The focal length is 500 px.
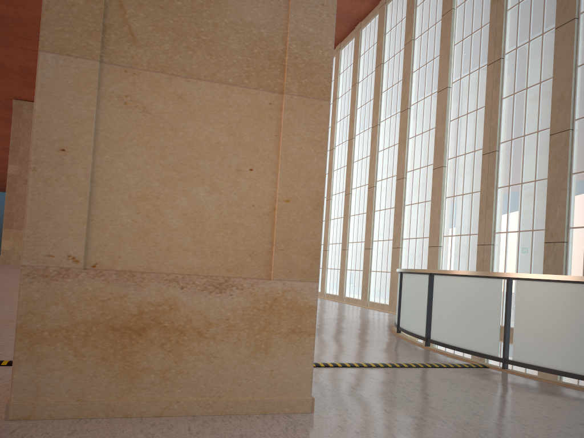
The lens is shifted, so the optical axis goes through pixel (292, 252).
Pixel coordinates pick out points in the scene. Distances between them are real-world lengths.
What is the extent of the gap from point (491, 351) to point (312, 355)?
205 inches

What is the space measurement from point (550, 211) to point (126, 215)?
48.8 ft

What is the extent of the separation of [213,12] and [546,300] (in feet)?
22.7

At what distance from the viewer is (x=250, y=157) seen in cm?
550

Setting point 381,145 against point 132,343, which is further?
point 381,145

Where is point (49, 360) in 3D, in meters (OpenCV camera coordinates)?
(-2.33, 1.04, 4.85)

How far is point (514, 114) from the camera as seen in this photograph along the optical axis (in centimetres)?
1824

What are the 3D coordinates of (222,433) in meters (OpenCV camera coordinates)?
(-0.65, 1.71, 4.75)

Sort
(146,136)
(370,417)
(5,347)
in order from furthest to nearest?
(5,347), (370,417), (146,136)

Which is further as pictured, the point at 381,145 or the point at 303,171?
the point at 381,145

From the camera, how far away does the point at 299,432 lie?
492 cm

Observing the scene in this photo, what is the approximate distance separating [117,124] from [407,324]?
31.3 ft

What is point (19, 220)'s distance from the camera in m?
53.1

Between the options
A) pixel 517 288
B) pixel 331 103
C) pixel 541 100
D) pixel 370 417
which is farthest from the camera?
pixel 331 103

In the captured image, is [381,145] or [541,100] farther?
[381,145]

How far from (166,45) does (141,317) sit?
2.82m

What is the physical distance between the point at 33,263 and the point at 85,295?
56 cm

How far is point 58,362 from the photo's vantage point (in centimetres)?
488

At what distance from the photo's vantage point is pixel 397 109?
26658 mm

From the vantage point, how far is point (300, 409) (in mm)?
5581

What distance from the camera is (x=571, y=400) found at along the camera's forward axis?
711cm

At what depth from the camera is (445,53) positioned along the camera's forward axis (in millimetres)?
22484

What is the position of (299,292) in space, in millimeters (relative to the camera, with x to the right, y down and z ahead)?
(79, 454, 5622)
